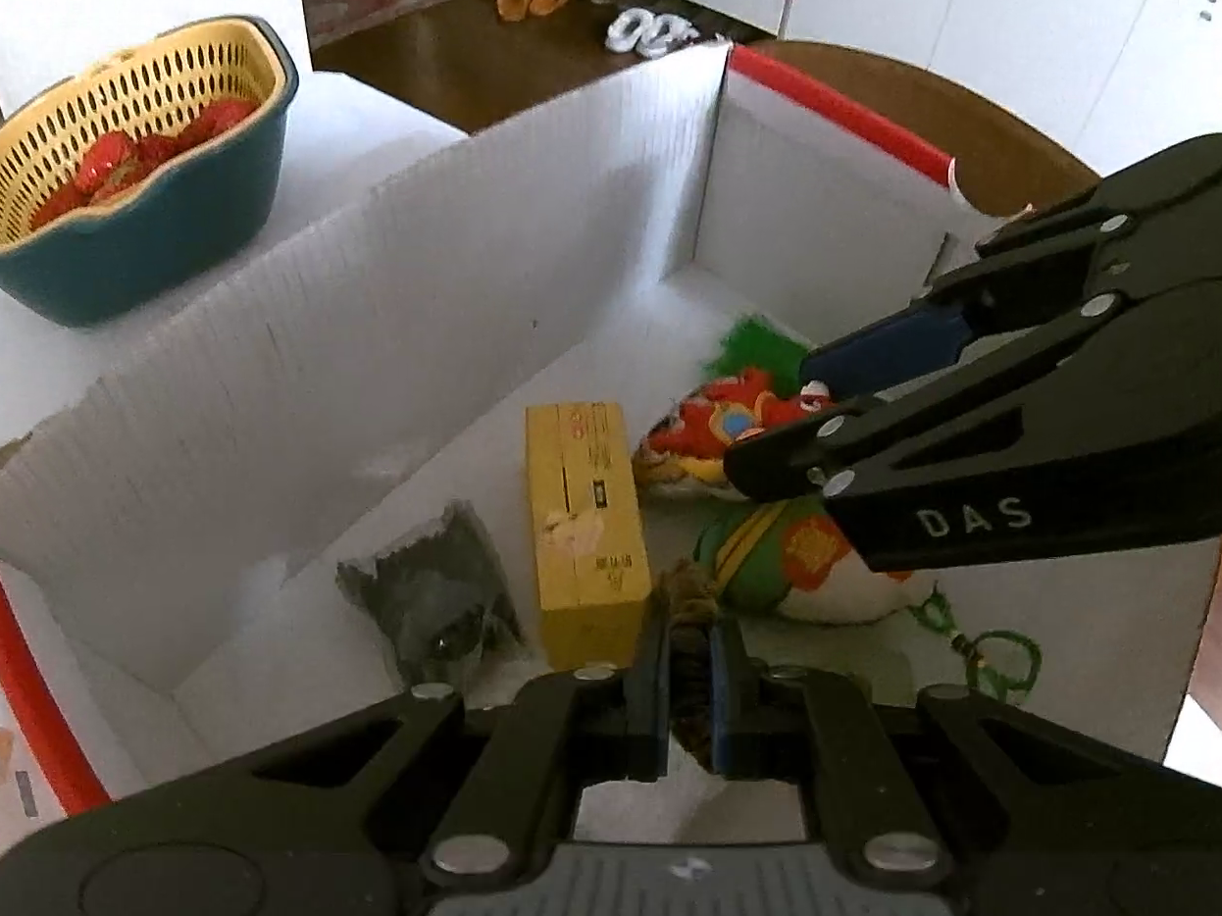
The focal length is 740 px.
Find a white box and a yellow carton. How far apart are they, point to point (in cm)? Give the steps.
White box: pixel (147, 563), depth ~ 15.6 cm
Yellow carton: pixel (594, 577), depth ~ 20.0 cm
Offset across the image ~ 11.8 cm
Depth offset = 20.0 - 15.6 = 4.4 cm
Straight-line distance = sqrt(offset across the image**2 + depth offset**2) = sqrt(11.8**2 + 4.4**2) = 12.6 cm
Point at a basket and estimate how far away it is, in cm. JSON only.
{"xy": [98, 262], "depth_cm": 21.8}
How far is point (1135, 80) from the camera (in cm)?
123.7
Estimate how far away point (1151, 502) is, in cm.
8.5
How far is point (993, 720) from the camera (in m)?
0.082
